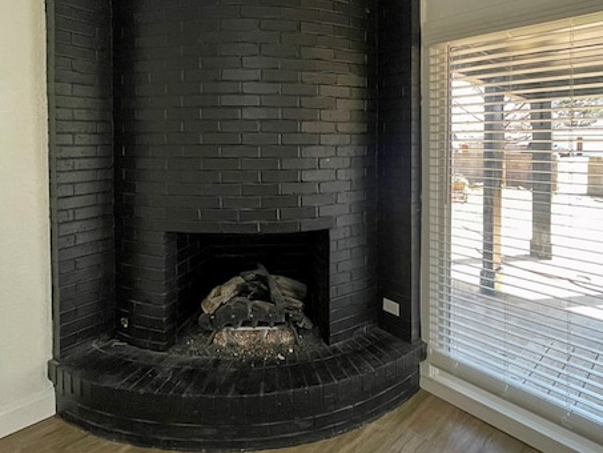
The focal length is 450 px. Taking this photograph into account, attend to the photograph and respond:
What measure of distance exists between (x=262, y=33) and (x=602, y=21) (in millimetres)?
1533

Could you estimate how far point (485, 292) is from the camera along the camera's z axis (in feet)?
7.44

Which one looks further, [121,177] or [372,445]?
[121,177]

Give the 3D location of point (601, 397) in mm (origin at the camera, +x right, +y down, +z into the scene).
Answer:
(1248, 711, 1827)

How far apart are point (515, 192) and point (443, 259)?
0.55 meters

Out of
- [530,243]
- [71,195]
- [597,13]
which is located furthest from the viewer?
[71,195]

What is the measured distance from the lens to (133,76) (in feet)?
8.01

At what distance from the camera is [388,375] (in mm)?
2360

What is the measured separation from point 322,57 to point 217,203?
0.94 meters

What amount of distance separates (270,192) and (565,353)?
5.17ft

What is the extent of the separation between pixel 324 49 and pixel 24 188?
5.43 ft

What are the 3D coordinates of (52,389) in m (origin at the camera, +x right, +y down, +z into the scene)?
(-1.27, 0.83, 2.52)

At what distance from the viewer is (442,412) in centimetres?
236

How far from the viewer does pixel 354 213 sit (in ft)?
8.38

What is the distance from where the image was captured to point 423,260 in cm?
251

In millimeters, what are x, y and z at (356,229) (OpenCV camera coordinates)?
(317, 16, 2574)

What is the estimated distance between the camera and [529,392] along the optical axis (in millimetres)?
2097

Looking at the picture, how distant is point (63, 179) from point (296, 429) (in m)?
1.71

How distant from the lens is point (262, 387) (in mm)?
2203

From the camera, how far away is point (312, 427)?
86.8 inches

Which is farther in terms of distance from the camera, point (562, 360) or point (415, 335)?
point (415, 335)

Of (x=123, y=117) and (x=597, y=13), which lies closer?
(x=597, y=13)

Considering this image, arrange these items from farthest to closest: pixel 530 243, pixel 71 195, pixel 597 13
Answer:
pixel 71 195 → pixel 530 243 → pixel 597 13
